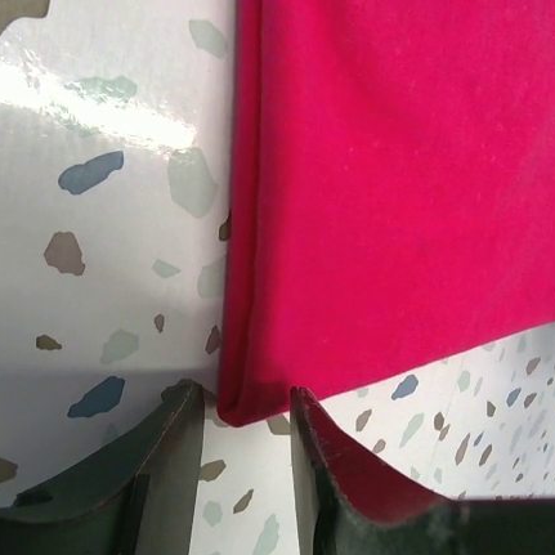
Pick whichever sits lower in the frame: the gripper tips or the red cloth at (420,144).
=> The gripper tips
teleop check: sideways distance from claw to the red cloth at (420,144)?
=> Right by 0.058m
